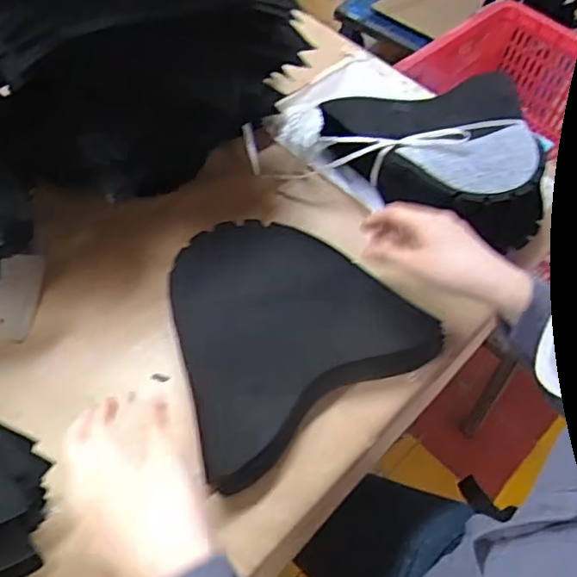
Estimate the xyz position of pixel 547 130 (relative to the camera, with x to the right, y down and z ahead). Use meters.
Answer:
(0.499, -0.305, 1.181)

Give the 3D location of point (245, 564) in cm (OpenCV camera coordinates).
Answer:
(-3.5, 22.3, 49.5)

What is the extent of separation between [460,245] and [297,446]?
0.232m

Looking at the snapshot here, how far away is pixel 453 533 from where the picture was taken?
0.644 metres

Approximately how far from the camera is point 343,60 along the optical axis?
0.861m

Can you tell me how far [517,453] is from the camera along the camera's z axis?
1400mm

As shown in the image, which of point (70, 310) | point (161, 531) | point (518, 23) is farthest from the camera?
point (518, 23)

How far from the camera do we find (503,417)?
1401 millimetres

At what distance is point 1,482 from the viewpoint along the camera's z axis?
419 mm

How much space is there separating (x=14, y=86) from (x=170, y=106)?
137 millimetres

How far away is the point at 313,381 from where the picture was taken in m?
0.565

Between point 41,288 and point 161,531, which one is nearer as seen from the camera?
point 161,531

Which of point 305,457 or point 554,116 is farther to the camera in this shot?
point 554,116

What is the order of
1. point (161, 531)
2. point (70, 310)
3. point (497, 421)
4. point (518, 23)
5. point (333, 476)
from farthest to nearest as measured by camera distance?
point (497, 421)
point (518, 23)
point (70, 310)
point (333, 476)
point (161, 531)

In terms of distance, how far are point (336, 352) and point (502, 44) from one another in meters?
0.821

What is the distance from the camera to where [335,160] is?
69.6cm

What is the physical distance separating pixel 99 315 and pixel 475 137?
17.72 inches

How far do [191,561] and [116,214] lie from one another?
16.53 inches

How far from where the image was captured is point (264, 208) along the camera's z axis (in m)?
0.720

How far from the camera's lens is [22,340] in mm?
587

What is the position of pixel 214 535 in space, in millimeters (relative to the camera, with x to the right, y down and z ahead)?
(-61, 203, 503)

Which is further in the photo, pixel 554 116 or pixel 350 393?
pixel 554 116

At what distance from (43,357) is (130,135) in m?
0.223
